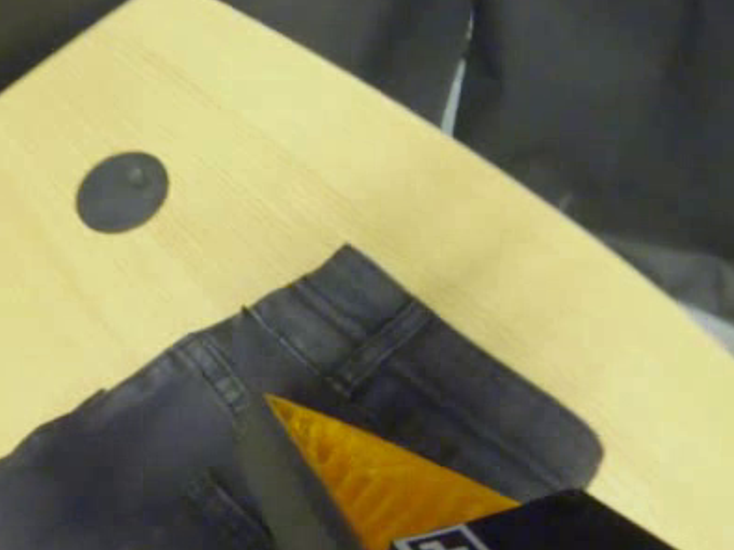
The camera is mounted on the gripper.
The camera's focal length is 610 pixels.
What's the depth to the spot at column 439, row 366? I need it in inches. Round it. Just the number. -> 10
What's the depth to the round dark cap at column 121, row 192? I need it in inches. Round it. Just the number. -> 12
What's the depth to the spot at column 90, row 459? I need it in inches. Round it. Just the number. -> 9
